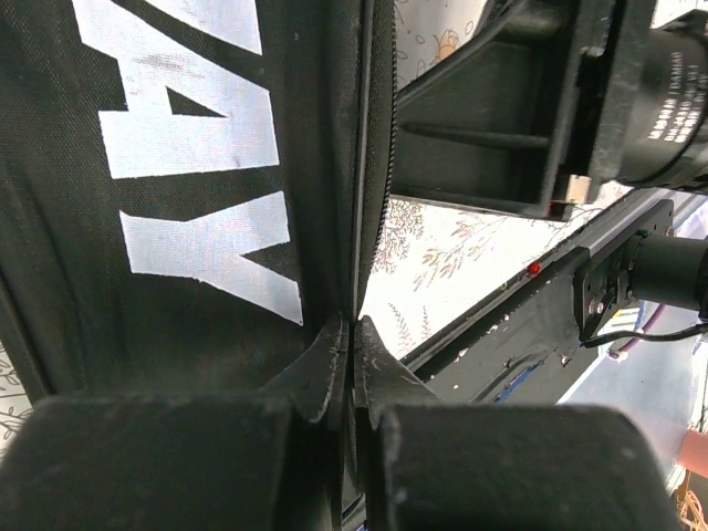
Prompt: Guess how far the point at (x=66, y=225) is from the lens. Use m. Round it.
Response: Around 0.14 m

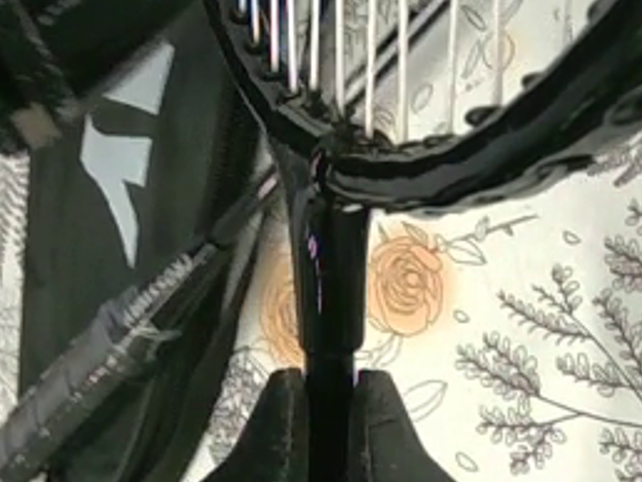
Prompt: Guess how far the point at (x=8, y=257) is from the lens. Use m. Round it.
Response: Around 0.43 m

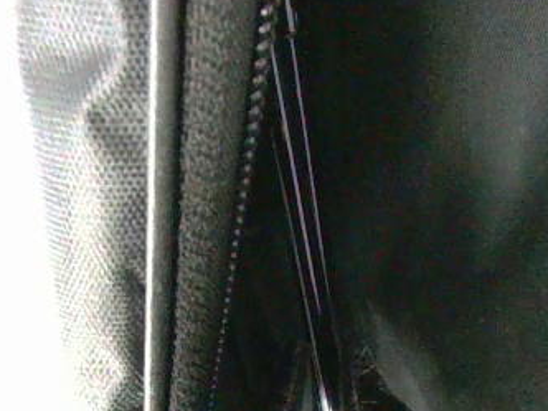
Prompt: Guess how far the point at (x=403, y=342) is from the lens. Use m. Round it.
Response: Around 0.14 m

